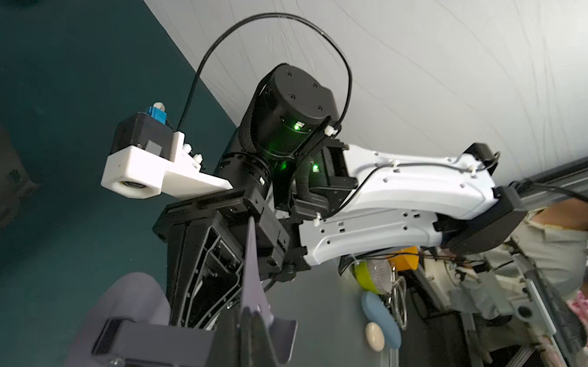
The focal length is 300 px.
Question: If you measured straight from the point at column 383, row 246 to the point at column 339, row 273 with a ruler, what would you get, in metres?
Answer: 0.393 m

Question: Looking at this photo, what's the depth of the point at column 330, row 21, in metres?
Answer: 0.623 m

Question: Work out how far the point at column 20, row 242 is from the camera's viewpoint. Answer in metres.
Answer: 0.306 m

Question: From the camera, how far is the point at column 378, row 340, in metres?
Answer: 0.823 m

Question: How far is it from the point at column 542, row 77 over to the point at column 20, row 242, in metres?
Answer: 0.837 m

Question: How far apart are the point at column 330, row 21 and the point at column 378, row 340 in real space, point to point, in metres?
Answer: 0.724 m

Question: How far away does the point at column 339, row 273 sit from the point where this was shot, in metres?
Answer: 0.847 m

